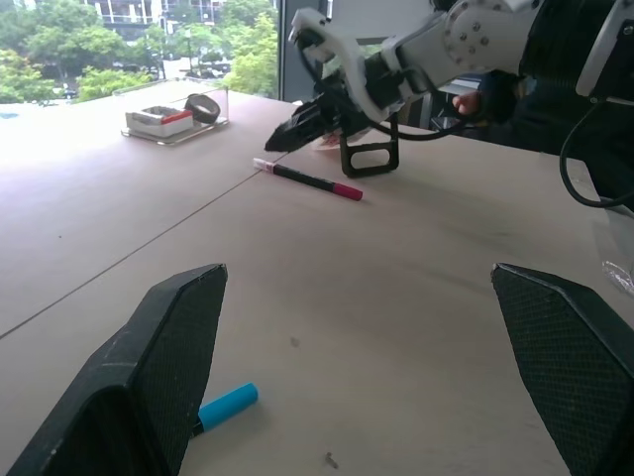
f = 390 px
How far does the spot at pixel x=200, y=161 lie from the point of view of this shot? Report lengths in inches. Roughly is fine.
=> 20
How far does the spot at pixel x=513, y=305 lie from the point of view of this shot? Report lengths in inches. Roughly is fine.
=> 4
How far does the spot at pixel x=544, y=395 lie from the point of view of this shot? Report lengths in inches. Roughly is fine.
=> 3
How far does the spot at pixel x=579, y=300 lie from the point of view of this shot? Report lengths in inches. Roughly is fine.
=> 3
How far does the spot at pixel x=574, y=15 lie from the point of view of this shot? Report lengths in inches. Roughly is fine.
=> 10
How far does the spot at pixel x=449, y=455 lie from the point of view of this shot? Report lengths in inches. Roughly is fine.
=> 7
